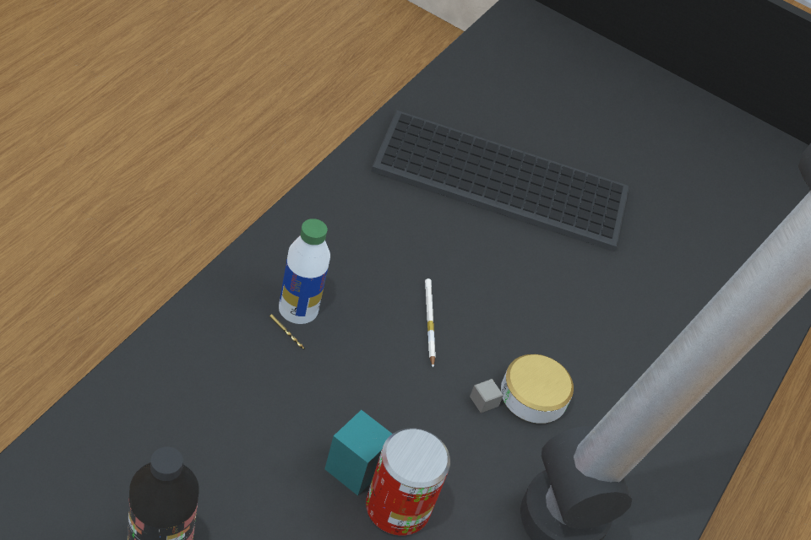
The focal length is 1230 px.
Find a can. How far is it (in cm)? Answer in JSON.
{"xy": [536, 388], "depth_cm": 148.9}
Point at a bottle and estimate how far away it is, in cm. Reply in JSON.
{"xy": [305, 273], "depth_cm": 145.8}
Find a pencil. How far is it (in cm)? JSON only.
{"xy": [430, 321], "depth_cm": 156.3}
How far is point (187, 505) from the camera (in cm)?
119.5
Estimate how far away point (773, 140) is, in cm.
195.1
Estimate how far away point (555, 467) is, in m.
1.336
